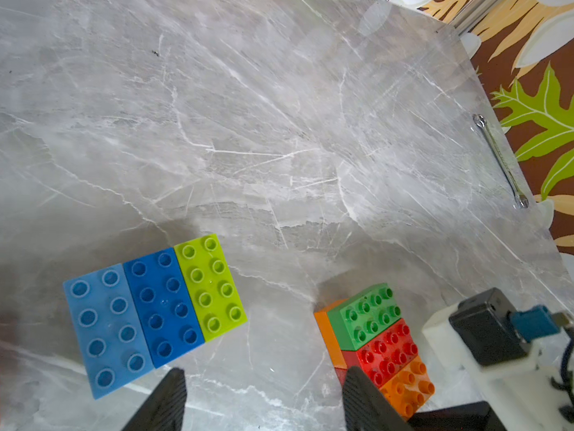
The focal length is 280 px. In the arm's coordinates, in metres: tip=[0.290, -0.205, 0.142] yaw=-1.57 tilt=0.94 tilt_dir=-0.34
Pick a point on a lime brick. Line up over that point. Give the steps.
Lime brick: pixel (215, 299)
Going straight down, the gripper lands at: (192, 365)
Error right in the picture ≈ 0.004 m
Error up in the picture ≈ 0.039 m
Picture right, in the arm's axes = (cos(yaw), sin(yaw)) = (cos(-1.57), sin(-1.57)) = (0.001, -1.000)
Picture up, in the arm's axes = (-sin(yaw), cos(yaw)) = (1.000, 0.001)
Move = error right × picture right + error up × picture up = 0.004 × (0.001, -1.000) + 0.039 × (1.000, 0.001) = (0.039, -0.004) m
Target = tip + move = (0.290, -0.205) + (0.039, -0.004) = (0.329, -0.209) m
Distance to move = √(0.039² + (-0.004)²) = 0.039 m
Lined up before the move (within 0.02 m)? 0.039 ≥ 0.02, so no
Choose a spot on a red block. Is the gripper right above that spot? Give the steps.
Red block: pixel (387, 352)
Going straight down, the gripper lands at: (192, 365)
Error right in the picture ≈ 0.152 m
Error up in the picture ≈ 0.007 m
Picture right, in the arm's axes = (cos(yaw), sin(yaw)) = (cos(-1.57), sin(-1.57)) = (0.001, -1.000)
Picture up, in the arm's axes = (-sin(yaw), cos(yaw)) = (1.000, 0.001)
Move = error right × picture right + error up × picture up = 0.152 × (0.001, -1.000) + 0.007 × (1.000, 0.001) = (0.007, -0.152) m
Target = tip + move = (0.290, -0.205) + (0.007, -0.152) = (0.297, -0.357) m
Distance to move = √(0.007² + (-0.152)²) = 0.152 m
Lined up (within 0.02 m)? 0.152 ≥ 0.02, so no
